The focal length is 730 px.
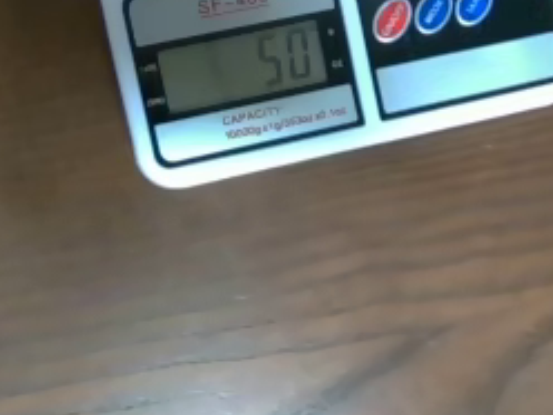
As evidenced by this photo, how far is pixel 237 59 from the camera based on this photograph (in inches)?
8.75

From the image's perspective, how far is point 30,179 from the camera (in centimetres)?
23.1

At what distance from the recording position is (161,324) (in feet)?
0.777

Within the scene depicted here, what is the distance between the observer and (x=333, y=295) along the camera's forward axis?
246mm

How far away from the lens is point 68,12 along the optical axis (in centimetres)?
23.3

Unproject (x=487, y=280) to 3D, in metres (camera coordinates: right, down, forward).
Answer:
(0.072, 0.024, 0.254)

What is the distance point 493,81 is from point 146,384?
0.150 m

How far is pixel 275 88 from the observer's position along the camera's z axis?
225 millimetres

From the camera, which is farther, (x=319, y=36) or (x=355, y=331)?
(x=355, y=331)

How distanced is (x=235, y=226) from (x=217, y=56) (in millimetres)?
56

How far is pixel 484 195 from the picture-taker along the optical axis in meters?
0.255

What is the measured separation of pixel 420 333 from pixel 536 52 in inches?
3.99

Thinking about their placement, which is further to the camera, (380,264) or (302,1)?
(380,264)

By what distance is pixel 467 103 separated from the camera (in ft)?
0.782

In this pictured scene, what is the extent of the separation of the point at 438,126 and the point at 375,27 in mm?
38

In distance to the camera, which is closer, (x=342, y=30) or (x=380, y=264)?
(x=342, y=30)

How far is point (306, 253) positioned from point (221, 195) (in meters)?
0.034

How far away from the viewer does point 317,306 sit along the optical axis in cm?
24.5

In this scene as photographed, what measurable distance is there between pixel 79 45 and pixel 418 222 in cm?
12.8

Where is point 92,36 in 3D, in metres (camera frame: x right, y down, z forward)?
(-0.061, -0.056, 0.234)

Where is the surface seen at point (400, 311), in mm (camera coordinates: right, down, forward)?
(41, 34, 249)
